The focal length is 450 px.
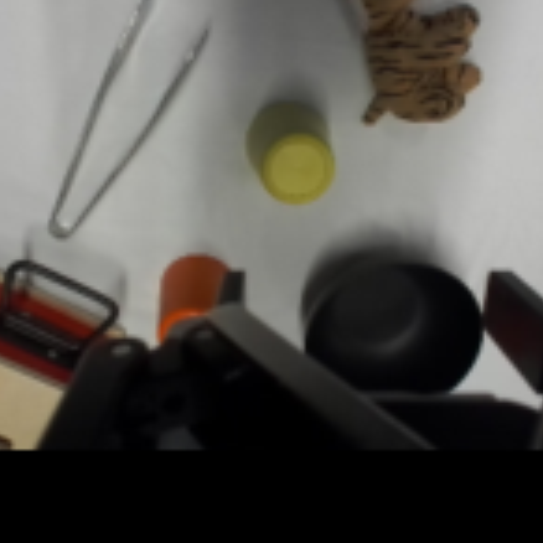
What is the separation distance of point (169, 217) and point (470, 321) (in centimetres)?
31.4

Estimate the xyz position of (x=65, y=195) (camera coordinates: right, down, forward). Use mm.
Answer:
(-194, -72, 419)

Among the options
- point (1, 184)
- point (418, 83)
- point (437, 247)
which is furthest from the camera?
point (437, 247)

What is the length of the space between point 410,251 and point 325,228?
0.317 feet

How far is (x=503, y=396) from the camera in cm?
57.4

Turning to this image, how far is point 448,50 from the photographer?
1.022 feet

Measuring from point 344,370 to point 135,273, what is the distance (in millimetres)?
245

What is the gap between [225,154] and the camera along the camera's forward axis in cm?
41.2

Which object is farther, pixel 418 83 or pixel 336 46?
pixel 336 46

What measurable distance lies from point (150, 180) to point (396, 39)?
0.812ft

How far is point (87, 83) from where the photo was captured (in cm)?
37.6

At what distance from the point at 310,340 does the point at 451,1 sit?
34.0cm

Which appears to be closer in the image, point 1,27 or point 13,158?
point 1,27

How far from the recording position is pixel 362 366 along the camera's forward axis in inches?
20.25

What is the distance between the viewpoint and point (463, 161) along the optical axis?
430 millimetres

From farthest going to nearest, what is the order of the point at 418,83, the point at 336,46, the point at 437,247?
the point at 437,247, the point at 336,46, the point at 418,83

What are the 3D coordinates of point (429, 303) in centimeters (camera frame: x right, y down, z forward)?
(17.1, 3.4, 49.1)

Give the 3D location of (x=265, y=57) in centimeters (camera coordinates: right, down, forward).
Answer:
(-0.5, -18.7, 37.4)

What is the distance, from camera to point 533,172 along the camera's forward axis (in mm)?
441

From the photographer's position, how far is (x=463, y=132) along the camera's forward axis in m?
0.42

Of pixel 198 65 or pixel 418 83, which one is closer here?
pixel 418 83

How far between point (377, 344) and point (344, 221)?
6.11 inches

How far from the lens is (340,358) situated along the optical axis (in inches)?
19.90
